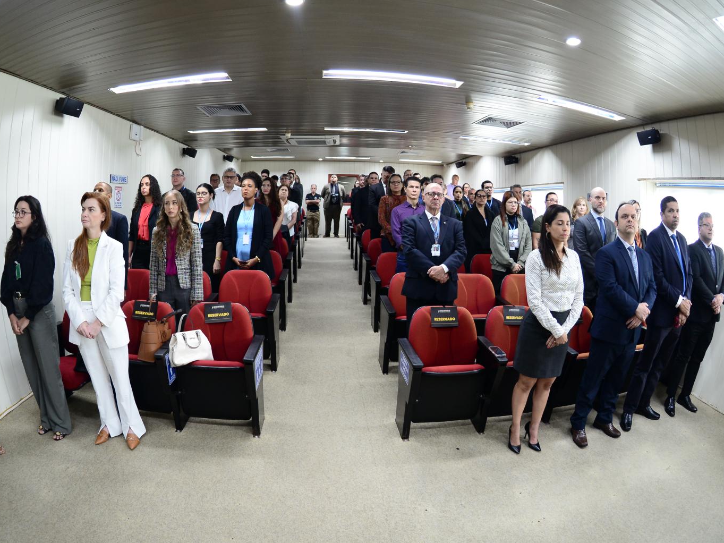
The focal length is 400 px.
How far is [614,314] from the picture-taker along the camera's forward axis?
117 inches

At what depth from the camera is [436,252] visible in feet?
11.6

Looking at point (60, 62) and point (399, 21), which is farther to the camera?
point (60, 62)

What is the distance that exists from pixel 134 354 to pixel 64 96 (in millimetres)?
3027

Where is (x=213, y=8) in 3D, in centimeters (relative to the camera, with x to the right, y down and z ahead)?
(-93, -165, 248)

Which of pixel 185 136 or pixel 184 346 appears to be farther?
pixel 185 136

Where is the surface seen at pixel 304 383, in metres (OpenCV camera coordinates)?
(-0.54, 1.05, 3.75)

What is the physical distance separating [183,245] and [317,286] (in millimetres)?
3896

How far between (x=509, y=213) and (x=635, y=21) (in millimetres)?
2474

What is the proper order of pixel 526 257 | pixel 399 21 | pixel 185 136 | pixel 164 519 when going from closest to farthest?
pixel 164 519 < pixel 399 21 < pixel 526 257 < pixel 185 136

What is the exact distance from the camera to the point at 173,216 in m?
3.27

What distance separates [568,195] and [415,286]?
18.9 feet

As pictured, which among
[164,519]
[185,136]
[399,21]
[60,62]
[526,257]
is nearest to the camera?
[164,519]

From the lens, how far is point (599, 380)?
10.1 ft

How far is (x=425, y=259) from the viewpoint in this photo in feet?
11.3

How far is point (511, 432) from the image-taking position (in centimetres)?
295

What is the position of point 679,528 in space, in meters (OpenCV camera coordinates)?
(1.75, 1.42, 2.36)

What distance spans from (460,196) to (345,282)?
2464 millimetres

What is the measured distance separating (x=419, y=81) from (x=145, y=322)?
134 inches

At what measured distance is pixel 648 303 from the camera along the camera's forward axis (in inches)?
122

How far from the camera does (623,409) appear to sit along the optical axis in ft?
11.2

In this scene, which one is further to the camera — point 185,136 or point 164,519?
point 185,136

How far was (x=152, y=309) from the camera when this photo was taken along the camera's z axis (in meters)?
2.91
